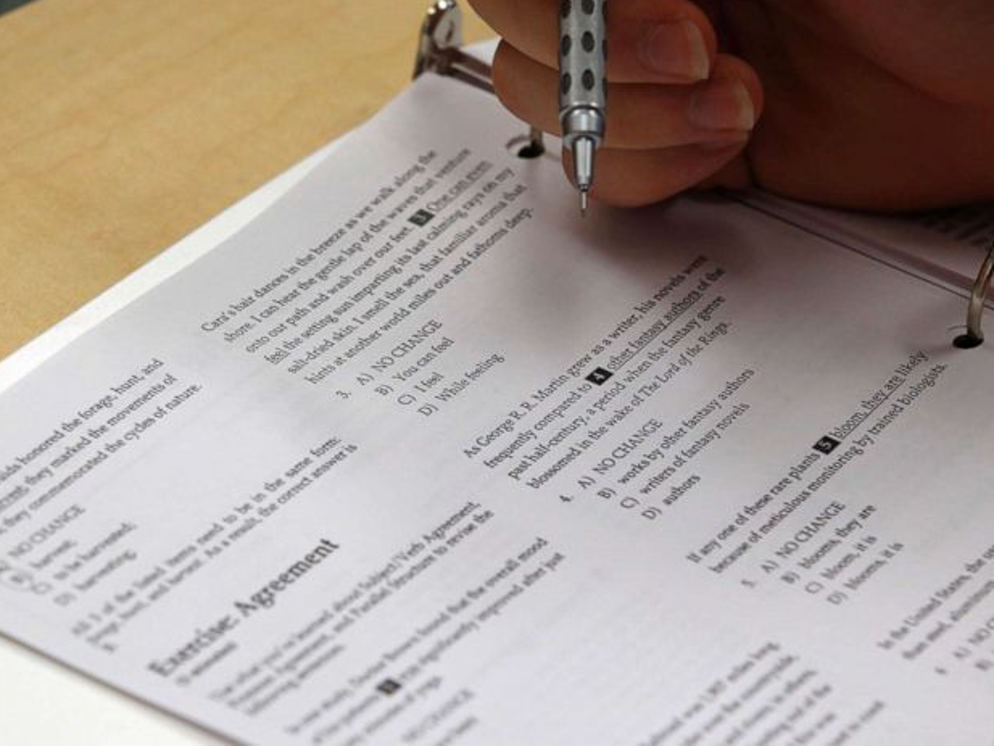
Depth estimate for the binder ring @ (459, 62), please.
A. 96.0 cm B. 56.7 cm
B
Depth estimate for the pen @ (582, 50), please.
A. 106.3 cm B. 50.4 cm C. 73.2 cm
B
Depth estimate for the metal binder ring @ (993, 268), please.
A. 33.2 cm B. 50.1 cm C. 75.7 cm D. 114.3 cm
B
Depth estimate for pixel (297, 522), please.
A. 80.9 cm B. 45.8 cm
B
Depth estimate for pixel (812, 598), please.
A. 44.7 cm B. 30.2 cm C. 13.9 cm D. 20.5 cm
A
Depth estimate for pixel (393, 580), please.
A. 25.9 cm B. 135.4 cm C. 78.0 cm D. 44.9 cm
D
